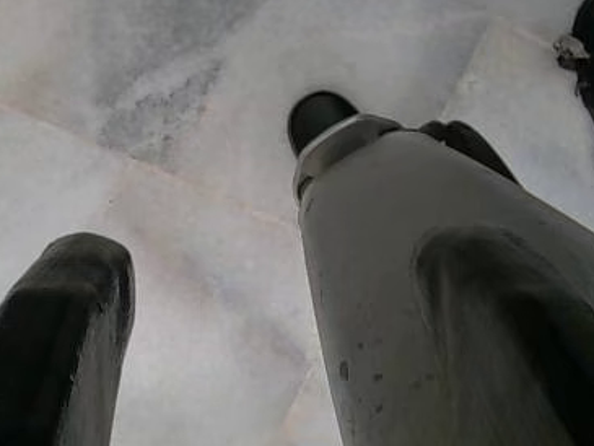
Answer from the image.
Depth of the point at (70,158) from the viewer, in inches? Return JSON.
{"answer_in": 23.7}
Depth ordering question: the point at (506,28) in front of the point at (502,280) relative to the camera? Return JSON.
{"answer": false}
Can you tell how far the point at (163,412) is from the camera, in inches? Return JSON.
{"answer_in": 26.0}
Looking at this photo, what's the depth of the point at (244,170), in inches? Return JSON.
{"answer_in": 24.0}
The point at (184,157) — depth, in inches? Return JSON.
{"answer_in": 23.8}
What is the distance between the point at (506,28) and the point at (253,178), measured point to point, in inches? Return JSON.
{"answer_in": 10.1}
